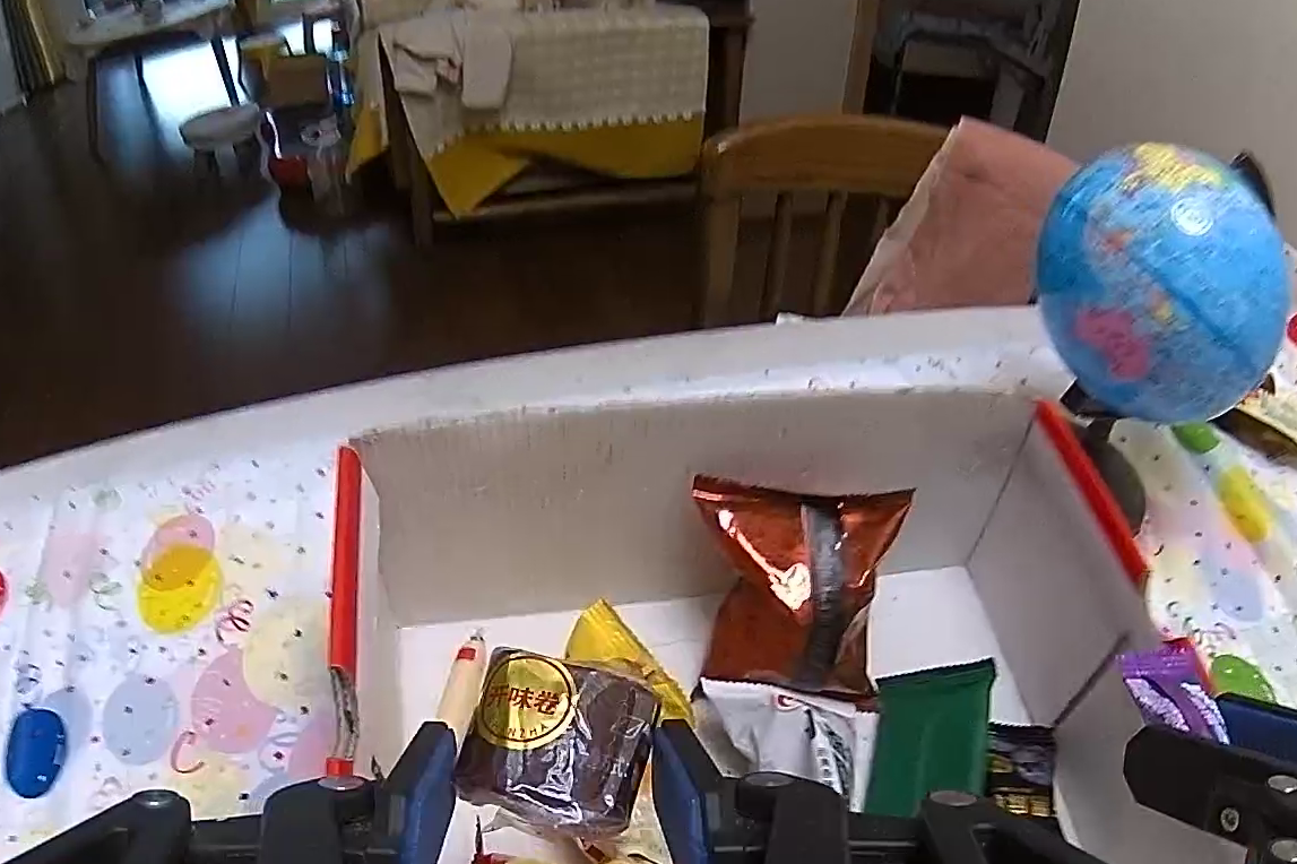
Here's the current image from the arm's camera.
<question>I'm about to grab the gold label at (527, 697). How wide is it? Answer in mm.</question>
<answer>17</answer>
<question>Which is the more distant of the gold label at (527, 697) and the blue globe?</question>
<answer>blue globe</answer>
